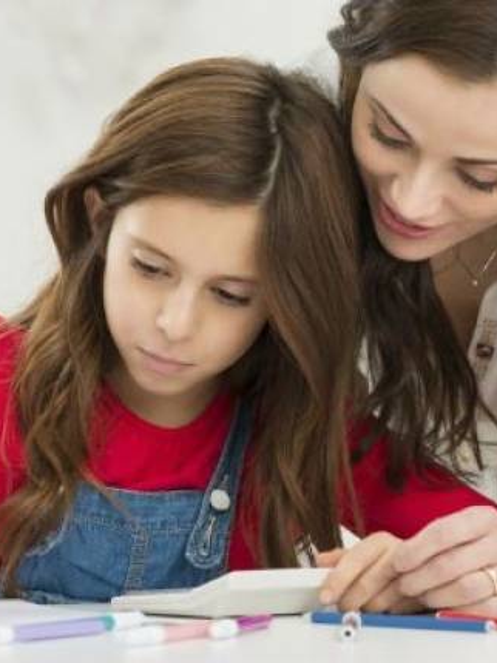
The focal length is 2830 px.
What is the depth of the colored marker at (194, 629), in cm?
163.1
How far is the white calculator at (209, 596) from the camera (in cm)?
183.9
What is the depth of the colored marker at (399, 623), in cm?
172.5
